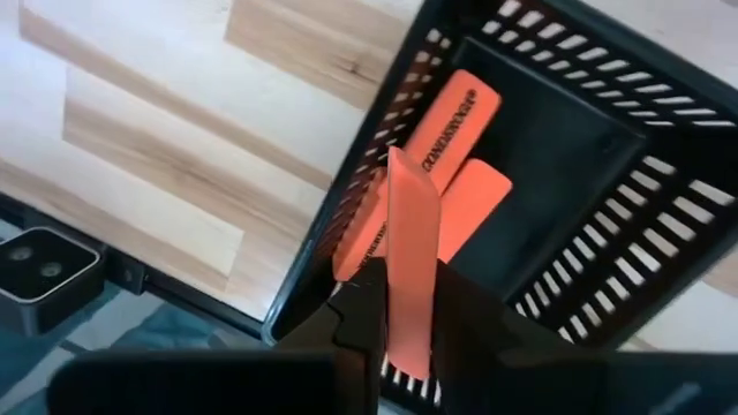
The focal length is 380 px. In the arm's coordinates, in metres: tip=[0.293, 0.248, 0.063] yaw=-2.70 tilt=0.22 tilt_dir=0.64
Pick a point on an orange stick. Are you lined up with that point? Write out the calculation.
Orange stick: pixel (411, 259)
Where the gripper would land: (405, 271)
Gap right in the image ≈ 0.003 m
Gap up in the image ≈ 0.016 m
Image right, in the arm's axes = (cos(yaw), sin(yaw)) = (cos(-2.70), sin(-2.70)) = (-0.904, -0.427)
Image up, in the arm's axes = (-sin(yaw), cos(yaw)) = (0.427, -0.904)
Move = gap right * image right + gap up * image up = 0.003 * (-0.904, -0.427) + 0.016 * (0.427, -0.904) = (0.004, -0.016) m
Goal = tip + move = (0.293, 0.248) + (0.004, -0.016) = (0.297, 0.232) m
Length of the move = sqrt(0.004^2 + (-0.016)^2) = 0.016 m
Lined up (within 0.02 m)? 0.016 < 0.02, so yes
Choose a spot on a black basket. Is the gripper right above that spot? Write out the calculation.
Black basket: pixel (600, 197)
Where the gripper would land: (405, 271)
Gap right in the image ≈ 0.073 m
Gap up in the image ≈ 0.003 m
Image right, in the arm's axes = (cos(yaw), sin(yaw)) = (cos(-2.70), sin(-2.70)) = (-0.904, -0.427)
Image up, in the arm's axes = (-sin(yaw), cos(yaw)) = (0.427, -0.904)
Move = gap right * image right + gap up * image up = 0.073 * (-0.904, -0.427) + 0.003 * (0.427, -0.904) = (-0.065, -0.034) m
Goal = tip + move = (0.293, 0.248) + (-0.065, -0.034) = (0.228, 0.214) m
Length of the move = sqrt((-0.065)^2 + (-0.034)^2) = 0.073 m
Lined up (within 0.02 m)? 0.073 >= 0.02, so no
